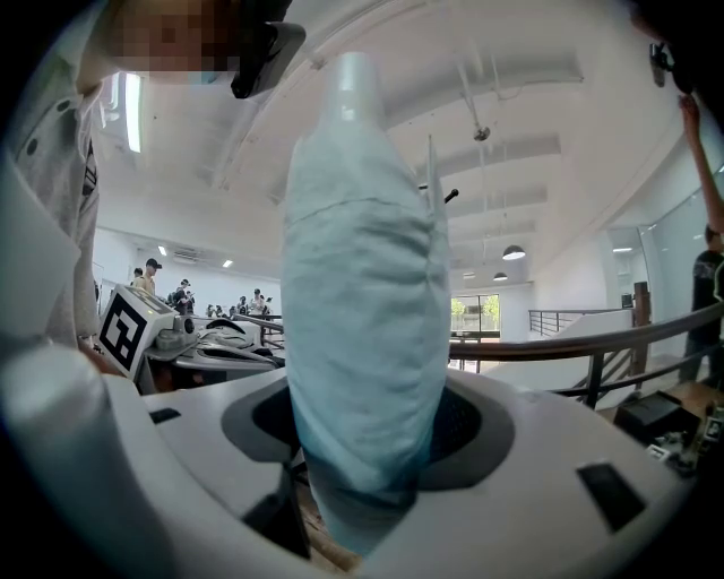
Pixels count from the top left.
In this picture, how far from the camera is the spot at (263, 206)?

3.46 meters

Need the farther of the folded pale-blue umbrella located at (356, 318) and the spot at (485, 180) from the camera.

the spot at (485, 180)

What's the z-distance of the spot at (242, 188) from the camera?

2.71 meters

